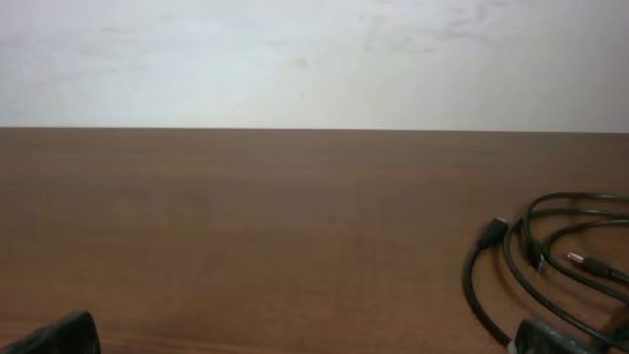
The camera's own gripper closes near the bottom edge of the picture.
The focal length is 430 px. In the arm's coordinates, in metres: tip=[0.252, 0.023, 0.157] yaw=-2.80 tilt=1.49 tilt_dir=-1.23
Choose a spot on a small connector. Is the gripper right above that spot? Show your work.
Small connector: at (494, 232)
Spot straight below the gripper: below the picture
Error right in the picture ≈ 0.165 m
Error up in the picture ≈ 0.257 m
Picture right, in the arm's axes = (cos(yaw), sin(yaw)) = (cos(-2.80), sin(-2.80)) = (-0.942, -0.335)
Picture up, in the arm's axes = (-sin(yaw), cos(yaw)) = (0.335, -0.942)
Move = error right * picture right + error up * picture up = 0.165 * (-0.942, -0.335) + 0.257 * (0.335, -0.942) = (-0.069, -0.297) m
New position = tip + move = (0.252, 0.023) + (-0.069, -0.297) = (0.183, -0.274) m
Length of the move = sqrt((-0.069)^2 + (-0.297)^2) = 0.305 m
Lined up (within 0.02 m)? 0.305 >= 0.02, so no
